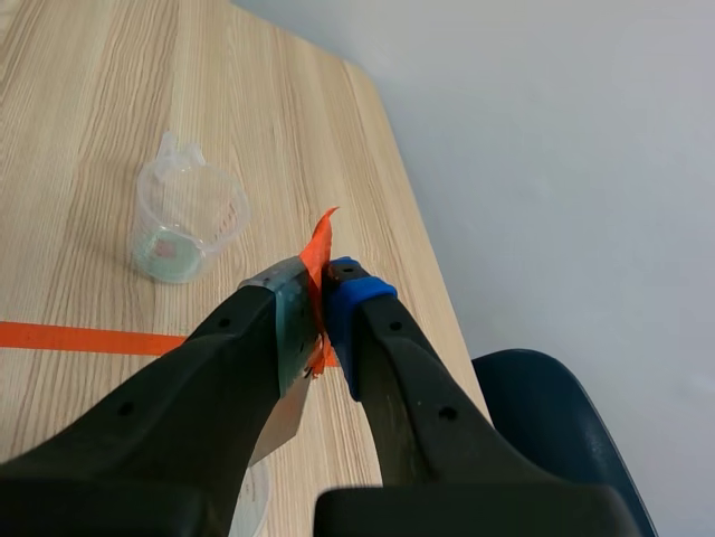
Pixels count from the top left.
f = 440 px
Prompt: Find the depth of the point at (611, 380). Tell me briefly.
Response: The distance from the camera to the point at (611, 380) is 46.3 in.

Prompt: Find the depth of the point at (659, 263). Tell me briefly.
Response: The distance from the camera to the point at (659, 263) is 37.6 in.

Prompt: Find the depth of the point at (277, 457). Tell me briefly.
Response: The distance from the camera to the point at (277, 457) is 14.8 in.

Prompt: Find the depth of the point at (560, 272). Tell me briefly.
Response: The distance from the camera to the point at (560, 272) is 41.2 in.

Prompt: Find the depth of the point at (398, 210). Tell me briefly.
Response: The distance from the camera to the point at (398, 210) is 27.8 in.

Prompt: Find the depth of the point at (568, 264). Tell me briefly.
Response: The distance from the camera to the point at (568, 264) is 40.5 in.

